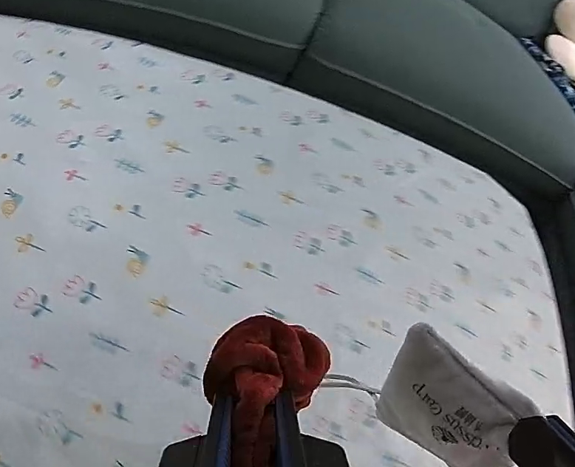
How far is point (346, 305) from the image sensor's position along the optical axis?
0.32m

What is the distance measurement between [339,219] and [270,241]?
0.07 meters

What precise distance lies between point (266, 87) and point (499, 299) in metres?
0.30

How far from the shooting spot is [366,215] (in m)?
0.38

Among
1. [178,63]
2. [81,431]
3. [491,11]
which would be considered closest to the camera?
[81,431]

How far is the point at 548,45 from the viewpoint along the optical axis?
112.5 cm

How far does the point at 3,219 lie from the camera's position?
258 millimetres

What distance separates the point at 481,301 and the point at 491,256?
0.06 metres

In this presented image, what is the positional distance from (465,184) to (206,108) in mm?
284

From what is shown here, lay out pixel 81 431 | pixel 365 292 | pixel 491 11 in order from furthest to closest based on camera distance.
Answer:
pixel 491 11 > pixel 365 292 > pixel 81 431

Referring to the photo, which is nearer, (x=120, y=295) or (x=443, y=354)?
(x=443, y=354)

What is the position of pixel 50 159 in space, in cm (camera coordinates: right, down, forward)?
(-17.0, -5.8, 29.6)

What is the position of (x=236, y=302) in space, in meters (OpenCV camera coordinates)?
(-0.033, 0.044, 0.290)

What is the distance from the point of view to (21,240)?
0.838 ft

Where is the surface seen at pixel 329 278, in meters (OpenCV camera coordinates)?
(0.030, 0.033, 0.329)

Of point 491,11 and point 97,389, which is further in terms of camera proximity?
point 491,11

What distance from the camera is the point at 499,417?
144 mm

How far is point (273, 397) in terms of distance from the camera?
107 mm

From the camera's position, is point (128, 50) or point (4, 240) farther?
point (128, 50)

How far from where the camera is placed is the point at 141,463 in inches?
8.33

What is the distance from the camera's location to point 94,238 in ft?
0.91

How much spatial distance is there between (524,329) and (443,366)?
289mm

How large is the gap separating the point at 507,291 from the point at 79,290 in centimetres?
37.1
